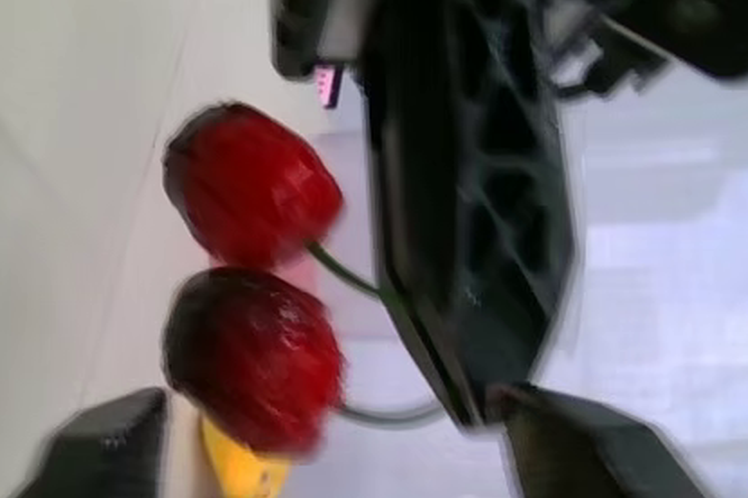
**Question:** The red cherry at (253,188): how wide?
**Answer:** About 0.9 inches

**Question:** Looking at this photo, what's the depth of the red cherry at (253,188)?
**Answer:** About 4.3 inches

